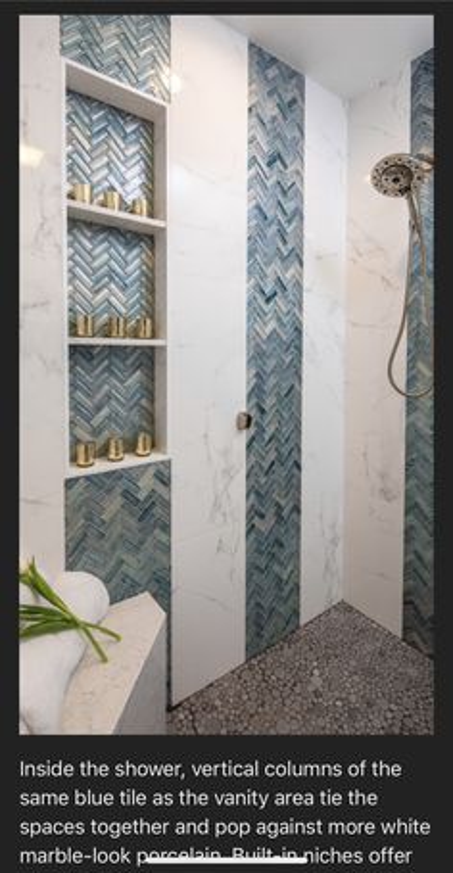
What would the shower niche interior at pixel (116, 267) measure tip to tip? I need it in m. Reply in plain English.
About 1.22m.

Please compare the shower hose at pixel (407, 292) and the shower niche interior at pixel (116, 267) and say which is nearer to the camera. Reply in plain English.
The shower niche interior is closest.

